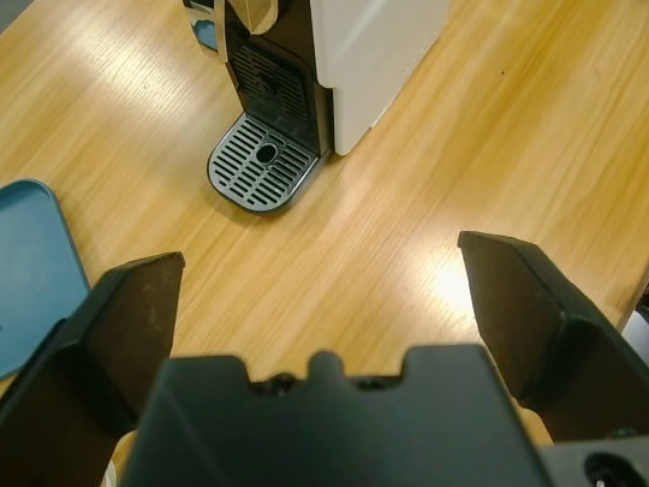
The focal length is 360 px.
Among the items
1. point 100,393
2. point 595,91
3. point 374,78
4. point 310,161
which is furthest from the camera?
point 595,91

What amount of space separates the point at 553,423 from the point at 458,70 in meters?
0.368

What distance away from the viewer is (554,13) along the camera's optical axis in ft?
1.265

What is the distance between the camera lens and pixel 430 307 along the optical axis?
0.986 feet

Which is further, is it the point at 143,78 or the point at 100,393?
the point at 143,78

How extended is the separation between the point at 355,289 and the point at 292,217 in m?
0.088

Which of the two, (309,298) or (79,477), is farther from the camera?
(309,298)

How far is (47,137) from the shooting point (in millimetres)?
368

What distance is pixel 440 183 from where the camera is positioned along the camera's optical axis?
13.18 inches

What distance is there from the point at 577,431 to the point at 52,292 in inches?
15.26

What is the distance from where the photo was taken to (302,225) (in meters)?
0.329

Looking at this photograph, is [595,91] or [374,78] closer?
[374,78]

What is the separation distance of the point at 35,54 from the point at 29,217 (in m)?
0.193

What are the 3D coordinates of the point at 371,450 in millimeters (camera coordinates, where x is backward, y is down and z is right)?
(-43, 26, 6)

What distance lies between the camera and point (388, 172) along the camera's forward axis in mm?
340

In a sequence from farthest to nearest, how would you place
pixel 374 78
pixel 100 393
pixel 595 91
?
pixel 595 91 > pixel 374 78 > pixel 100 393

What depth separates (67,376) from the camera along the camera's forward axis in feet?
0.226

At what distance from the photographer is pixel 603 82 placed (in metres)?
0.358

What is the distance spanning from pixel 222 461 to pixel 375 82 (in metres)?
0.304

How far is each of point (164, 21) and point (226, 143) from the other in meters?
0.190

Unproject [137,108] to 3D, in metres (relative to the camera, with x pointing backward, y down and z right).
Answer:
(-0.373, -0.135, -0.188)

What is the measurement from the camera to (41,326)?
0.308 metres

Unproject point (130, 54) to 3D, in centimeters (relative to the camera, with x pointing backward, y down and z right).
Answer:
(-39.4, -19.8, -20.5)
